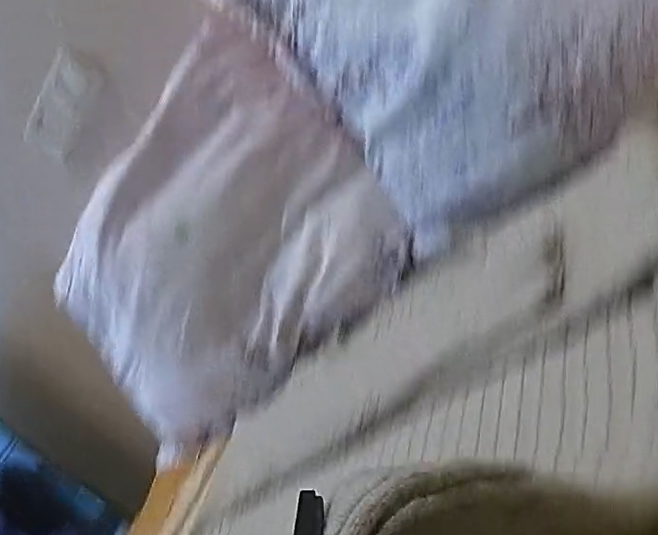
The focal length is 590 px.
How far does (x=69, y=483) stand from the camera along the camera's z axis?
1037mm

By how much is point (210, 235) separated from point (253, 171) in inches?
3.39

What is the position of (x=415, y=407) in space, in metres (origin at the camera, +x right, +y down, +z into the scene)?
(0.057, 0.091, 0.376)

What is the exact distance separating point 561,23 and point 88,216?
22.41 inches

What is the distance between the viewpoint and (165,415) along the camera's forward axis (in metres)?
0.78

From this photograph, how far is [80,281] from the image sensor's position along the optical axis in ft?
2.49

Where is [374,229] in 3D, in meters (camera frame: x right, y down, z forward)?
(0.043, -0.036, 0.562)

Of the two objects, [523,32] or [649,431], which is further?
[523,32]

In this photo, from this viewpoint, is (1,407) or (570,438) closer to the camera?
(570,438)

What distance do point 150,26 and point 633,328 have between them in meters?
0.63

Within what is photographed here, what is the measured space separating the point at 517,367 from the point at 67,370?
1.02 metres

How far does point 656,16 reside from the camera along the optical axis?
326 mm

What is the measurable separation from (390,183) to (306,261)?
0.12 meters

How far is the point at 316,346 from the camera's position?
0.64 m

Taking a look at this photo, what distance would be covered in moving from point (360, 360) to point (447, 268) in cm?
11.2

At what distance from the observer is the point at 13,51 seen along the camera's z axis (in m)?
0.72

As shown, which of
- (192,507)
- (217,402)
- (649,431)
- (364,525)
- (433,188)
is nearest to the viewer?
(364,525)

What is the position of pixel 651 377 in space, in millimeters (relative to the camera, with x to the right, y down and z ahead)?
(135, 42, 217)

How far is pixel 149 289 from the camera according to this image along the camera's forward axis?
26.17 inches

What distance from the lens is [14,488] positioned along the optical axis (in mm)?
1151

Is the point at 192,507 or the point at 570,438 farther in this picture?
the point at 192,507

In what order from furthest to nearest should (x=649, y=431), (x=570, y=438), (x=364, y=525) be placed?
(x=570, y=438) → (x=649, y=431) → (x=364, y=525)

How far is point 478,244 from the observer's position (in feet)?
1.53
